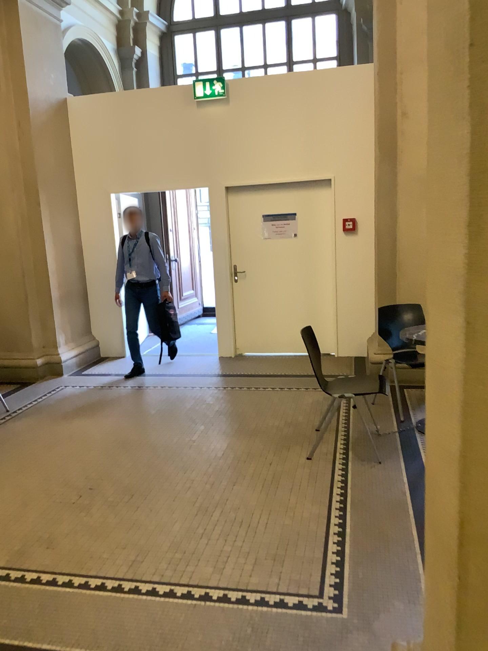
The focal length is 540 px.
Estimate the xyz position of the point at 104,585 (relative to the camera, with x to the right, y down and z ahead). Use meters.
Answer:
(-0.61, 1.17, 2.39)

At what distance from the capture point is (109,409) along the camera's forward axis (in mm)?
4684

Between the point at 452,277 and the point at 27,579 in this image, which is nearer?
the point at 452,277

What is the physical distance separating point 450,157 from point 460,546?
28.4 inches

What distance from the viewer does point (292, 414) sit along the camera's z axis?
4398mm

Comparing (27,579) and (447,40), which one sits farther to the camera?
(27,579)

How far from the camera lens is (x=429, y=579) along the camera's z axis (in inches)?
50.9

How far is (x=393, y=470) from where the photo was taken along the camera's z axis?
10.9 feet

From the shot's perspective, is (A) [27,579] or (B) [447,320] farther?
(A) [27,579]

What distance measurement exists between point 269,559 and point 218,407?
7.22 feet

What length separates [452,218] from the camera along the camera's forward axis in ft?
3.18

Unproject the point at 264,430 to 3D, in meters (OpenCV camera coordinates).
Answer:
(0.16, 0.84, 4.09)

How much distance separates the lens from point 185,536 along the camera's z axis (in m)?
2.74

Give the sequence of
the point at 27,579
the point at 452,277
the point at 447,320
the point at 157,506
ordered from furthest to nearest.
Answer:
the point at 157,506 > the point at 27,579 > the point at 447,320 > the point at 452,277

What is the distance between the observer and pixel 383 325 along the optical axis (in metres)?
3.99

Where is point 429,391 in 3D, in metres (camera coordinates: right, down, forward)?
(0.42, 0.16, 1.21)

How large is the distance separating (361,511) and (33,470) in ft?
7.01

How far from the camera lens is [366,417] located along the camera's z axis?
3.84m

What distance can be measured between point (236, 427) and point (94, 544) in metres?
1.65

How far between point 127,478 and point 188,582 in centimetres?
116

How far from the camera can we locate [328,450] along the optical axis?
3.65m

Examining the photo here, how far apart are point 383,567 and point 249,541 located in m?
0.65

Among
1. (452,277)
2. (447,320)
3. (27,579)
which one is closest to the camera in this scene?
(452,277)
